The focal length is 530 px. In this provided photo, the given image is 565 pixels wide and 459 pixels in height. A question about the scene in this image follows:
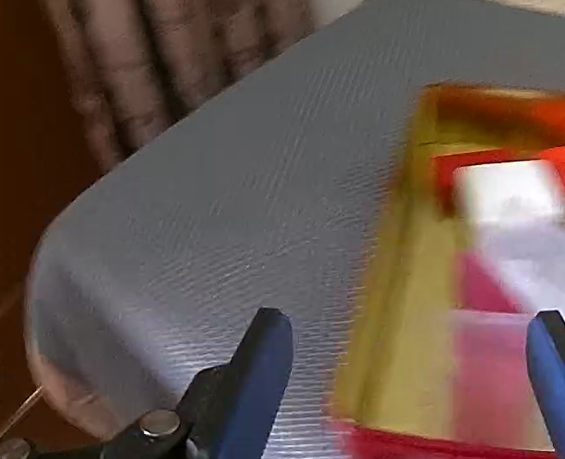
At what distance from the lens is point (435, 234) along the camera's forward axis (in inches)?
12.15

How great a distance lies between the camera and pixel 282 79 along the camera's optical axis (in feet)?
1.588

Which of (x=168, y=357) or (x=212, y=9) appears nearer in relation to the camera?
(x=168, y=357)

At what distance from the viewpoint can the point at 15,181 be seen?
0.798 m

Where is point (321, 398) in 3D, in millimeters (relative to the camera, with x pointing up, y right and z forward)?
(-83, 16, 253)

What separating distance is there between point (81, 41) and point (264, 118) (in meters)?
0.384

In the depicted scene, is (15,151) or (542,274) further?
(15,151)

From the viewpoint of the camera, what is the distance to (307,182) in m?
0.370

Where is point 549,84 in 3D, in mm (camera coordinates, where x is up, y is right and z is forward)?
(125, 228, 406)

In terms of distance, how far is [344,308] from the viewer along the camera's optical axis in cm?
28.8

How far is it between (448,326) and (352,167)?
14.9 cm

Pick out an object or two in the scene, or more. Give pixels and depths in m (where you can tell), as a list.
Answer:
- white block (508,190): 0.275 m
- grey mesh-covered table (262,186)

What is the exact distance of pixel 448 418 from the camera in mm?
230

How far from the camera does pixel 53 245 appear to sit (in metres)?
0.397

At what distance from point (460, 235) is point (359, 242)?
0.200ft

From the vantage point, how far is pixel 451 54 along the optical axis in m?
0.469

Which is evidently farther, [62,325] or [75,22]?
[75,22]

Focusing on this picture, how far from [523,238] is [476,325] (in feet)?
0.170
